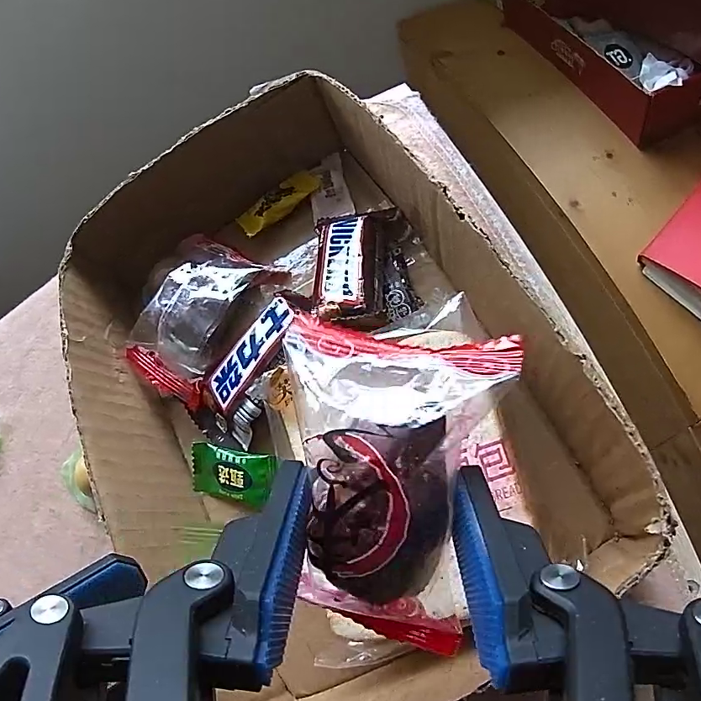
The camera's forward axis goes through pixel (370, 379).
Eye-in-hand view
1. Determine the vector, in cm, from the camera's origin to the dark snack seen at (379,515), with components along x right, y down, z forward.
(0.1, 3.3, 9.6)
